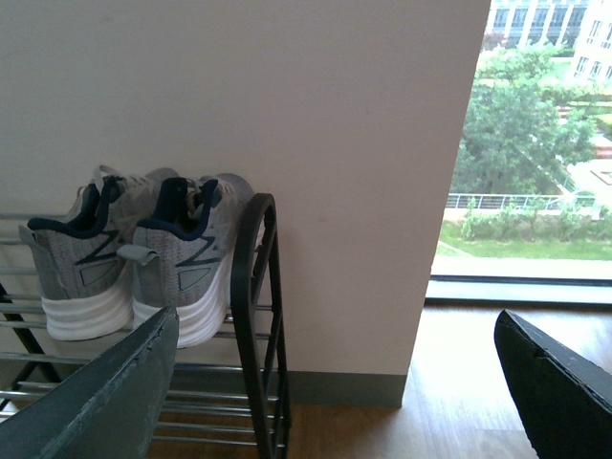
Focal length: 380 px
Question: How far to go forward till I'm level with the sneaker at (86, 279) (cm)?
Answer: About 17.7 centimetres.

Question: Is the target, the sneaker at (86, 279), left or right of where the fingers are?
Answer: Left.

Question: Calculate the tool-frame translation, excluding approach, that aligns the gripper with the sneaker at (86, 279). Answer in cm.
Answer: Left by 19.1 centimetres, down by 12.1 centimetres.

